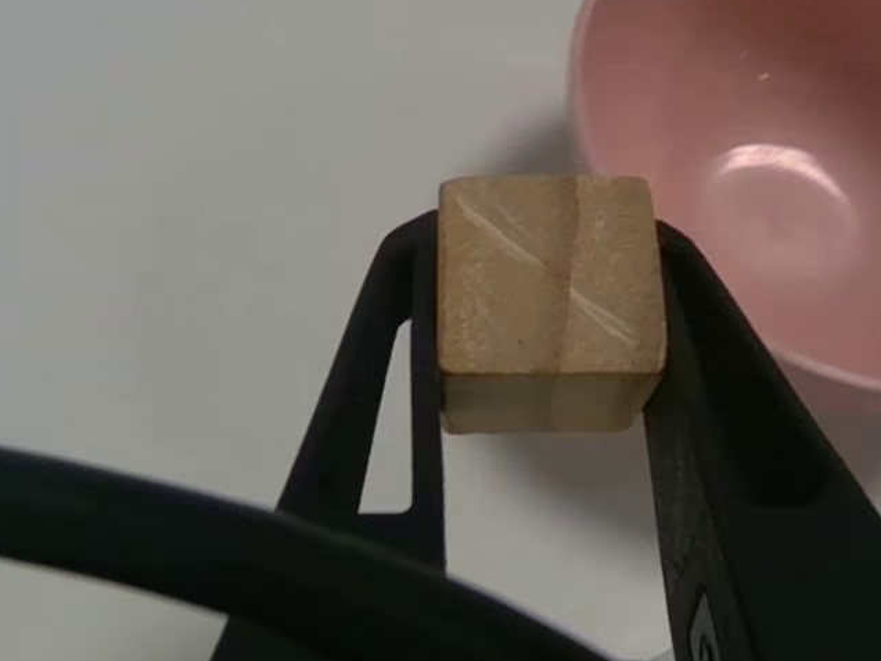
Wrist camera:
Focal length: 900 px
Relative to the photo, should the cube at [550, 295] be pushed down or up so it arrives at the bowl at [877, 137]? Answer: up
Which way, right or left, should the bowl at [877, 137] be shifted to be centred horizontally in the image? Answer: left
Is the cube at [550, 295] under 0.06 m wide? Answer yes or no. Answer: yes
Toward the cube at [550, 295]: must the bowl at [877, 137] shift left or right in the frame? Answer: left
